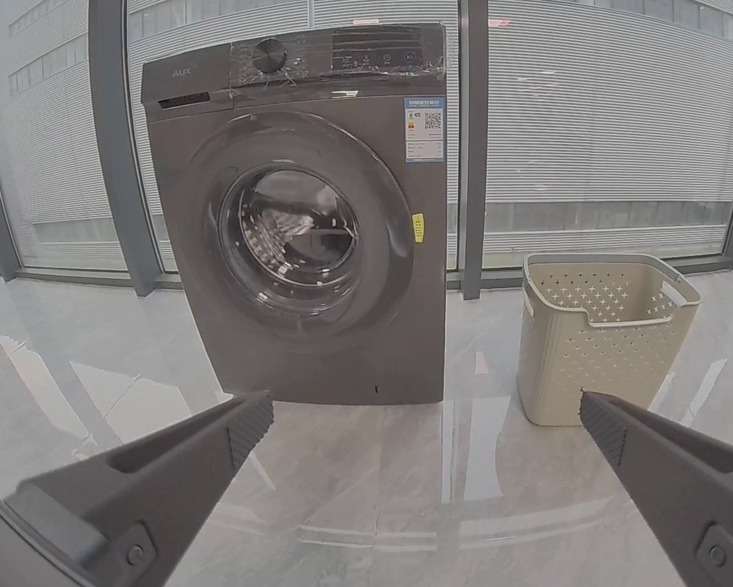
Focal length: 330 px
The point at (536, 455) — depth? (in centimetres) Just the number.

63.8

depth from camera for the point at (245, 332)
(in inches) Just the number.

29.7

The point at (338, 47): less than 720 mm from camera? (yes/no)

yes

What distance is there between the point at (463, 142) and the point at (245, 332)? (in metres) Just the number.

0.857

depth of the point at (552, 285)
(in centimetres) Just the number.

74.3

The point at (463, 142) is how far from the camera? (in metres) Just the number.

0.964

